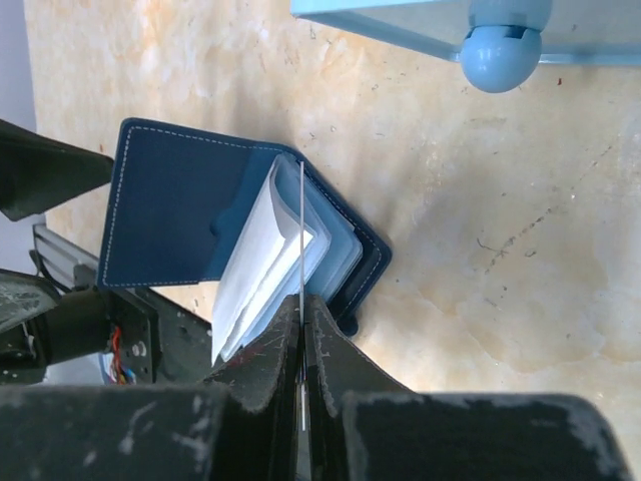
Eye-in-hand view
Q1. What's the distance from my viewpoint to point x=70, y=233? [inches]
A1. Estimated at 20.3 inches.

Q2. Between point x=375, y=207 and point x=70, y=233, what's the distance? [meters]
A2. They're about 0.459 meters apart.

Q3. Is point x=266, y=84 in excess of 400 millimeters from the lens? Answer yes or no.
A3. no

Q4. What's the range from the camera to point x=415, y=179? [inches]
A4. About 6.9 inches from the camera.

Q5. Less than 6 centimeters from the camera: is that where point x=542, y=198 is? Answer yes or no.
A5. no

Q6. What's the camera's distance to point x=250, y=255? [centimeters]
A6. Roughly 20.8 centimeters.

